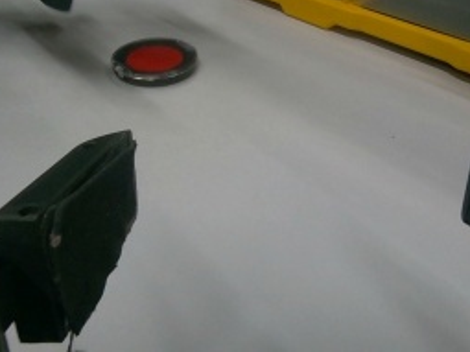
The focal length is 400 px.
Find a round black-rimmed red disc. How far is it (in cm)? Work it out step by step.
Location: (155, 61)
Endpoints: (113, 62), (196, 62)
Apparent size = 196 − 113 = 83 px
Real size ≈ 5.9 cm
Depth = focal length × real size ÷ apparent size = 400 × 5.9 ÷ 83 = 28.4 cm
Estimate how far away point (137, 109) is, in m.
0.251
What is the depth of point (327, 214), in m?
0.187
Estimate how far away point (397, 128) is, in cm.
24.4
